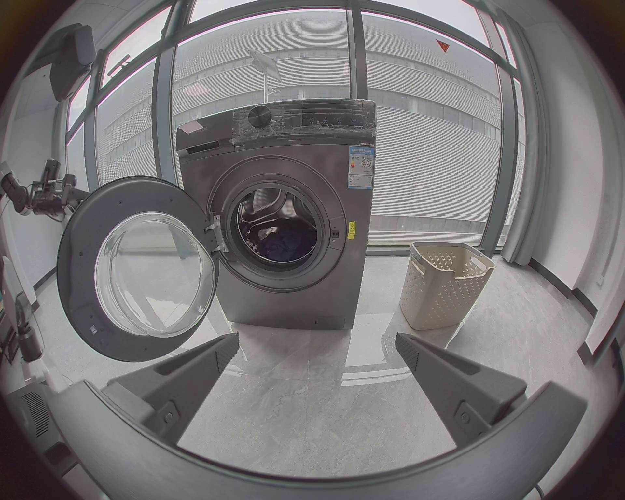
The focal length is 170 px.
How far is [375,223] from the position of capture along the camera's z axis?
4.251 feet

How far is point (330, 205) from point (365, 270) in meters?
0.804

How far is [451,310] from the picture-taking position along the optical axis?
60.3 centimetres

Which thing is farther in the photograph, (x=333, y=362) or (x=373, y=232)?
(x=373, y=232)

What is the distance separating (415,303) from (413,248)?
0.243m

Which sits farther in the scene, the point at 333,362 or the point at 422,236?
the point at 422,236

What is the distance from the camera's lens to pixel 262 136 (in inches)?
14.82

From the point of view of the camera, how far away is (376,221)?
1.287m

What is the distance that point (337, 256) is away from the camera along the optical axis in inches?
21.11

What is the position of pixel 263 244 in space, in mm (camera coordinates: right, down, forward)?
(-179, -18, 591)

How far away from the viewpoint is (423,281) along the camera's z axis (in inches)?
23.66

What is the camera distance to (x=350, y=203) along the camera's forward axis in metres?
0.455

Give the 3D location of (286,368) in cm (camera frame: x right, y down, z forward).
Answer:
(-10.4, 45.5, 55.6)

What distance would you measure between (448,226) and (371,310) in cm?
115.8

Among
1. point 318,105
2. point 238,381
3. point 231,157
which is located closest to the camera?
point 318,105

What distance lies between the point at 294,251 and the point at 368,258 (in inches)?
34.09

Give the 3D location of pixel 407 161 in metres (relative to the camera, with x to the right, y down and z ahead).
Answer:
(0.675, -0.633, 1.047)

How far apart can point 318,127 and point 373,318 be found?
0.811 meters

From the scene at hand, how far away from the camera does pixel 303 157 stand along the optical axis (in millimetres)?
404

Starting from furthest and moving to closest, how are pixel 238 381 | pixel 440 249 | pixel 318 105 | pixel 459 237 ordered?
pixel 459 237 → pixel 440 249 → pixel 238 381 → pixel 318 105

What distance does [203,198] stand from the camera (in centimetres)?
46.7

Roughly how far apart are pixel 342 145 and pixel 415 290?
63.9cm

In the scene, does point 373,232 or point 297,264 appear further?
point 373,232
